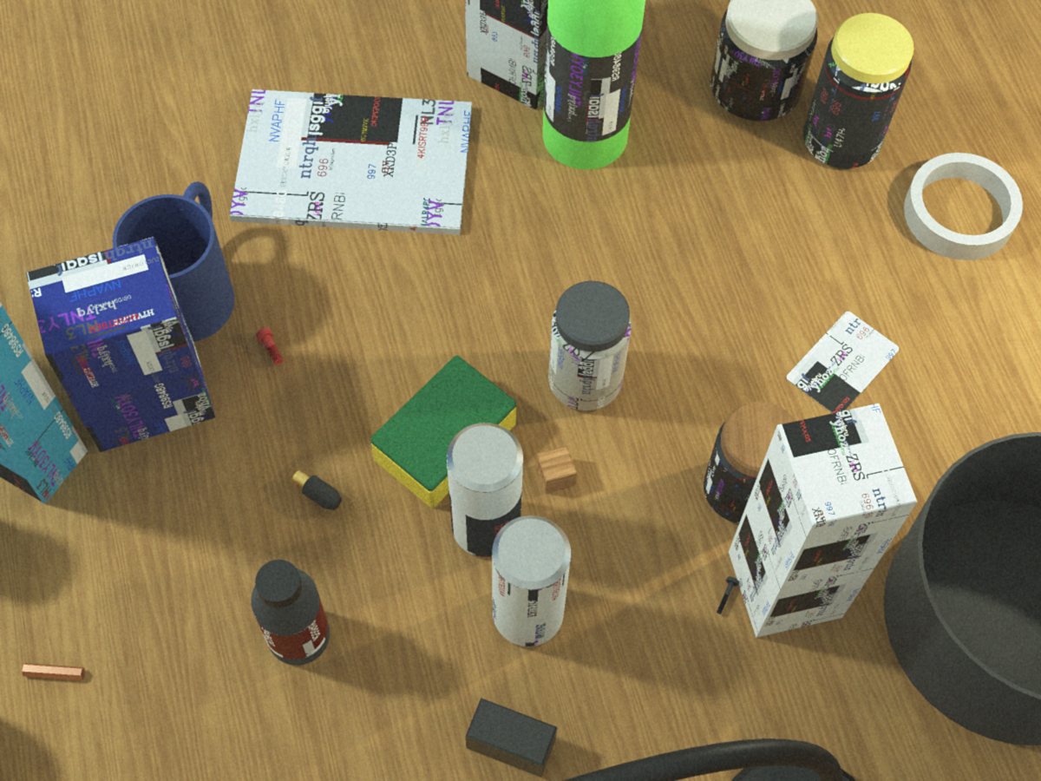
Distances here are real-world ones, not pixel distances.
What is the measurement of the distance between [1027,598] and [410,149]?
0.629 m

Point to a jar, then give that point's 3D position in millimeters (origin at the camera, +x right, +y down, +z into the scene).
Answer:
(589, 345), at (51, -33, 1094)

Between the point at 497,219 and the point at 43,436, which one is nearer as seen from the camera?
the point at 43,436

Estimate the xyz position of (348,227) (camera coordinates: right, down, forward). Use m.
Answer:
(-0.148, -0.139, 1.266)

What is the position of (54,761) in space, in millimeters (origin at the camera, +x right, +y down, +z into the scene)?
(-333, 265, 1056)

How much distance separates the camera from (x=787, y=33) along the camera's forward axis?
1246 mm

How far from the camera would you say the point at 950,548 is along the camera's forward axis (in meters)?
1.136

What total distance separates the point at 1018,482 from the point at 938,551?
0.080 meters

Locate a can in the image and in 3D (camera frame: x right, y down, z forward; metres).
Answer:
(529, 580), at (0.006, 0.126, 0.983)

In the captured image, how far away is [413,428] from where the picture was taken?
113.8 centimetres

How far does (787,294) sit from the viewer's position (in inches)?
48.94

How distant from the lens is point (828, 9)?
4.548 feet

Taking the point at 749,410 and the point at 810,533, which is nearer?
the point at 810,533

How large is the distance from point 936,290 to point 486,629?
1.577ft

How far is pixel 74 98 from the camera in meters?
1.327

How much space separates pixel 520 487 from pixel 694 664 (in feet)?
0.622

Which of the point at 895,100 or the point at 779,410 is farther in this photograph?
the point at 895,100

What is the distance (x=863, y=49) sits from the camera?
1.196 metres

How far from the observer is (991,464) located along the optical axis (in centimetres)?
109.2
